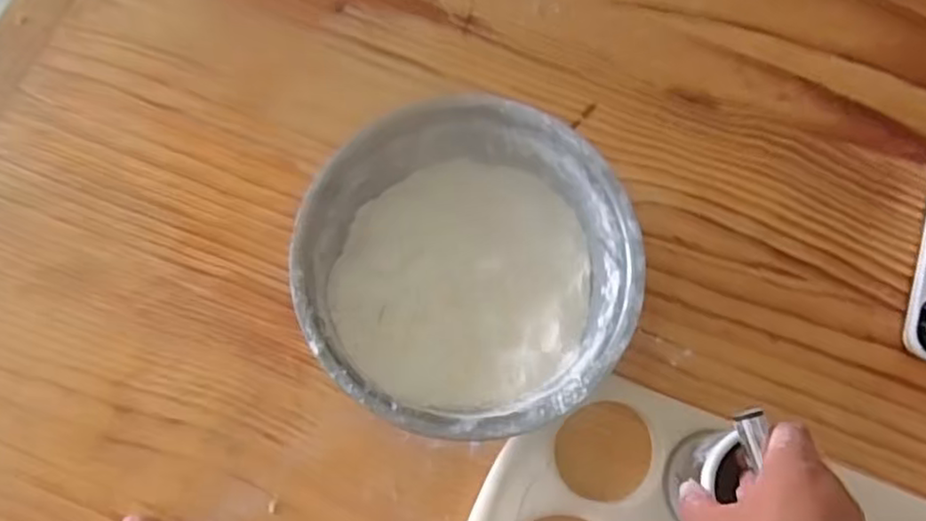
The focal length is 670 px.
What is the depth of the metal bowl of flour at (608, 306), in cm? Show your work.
Edge pixels: (289, 266), (645, 266)
Actual size ≈ 24.9 cm
Size in pixels = 645 - 289 = 356 px
Distance from the camera = focal length · actual size / size in pixels = 670 · 24.9 / 356 = 46.9 cm
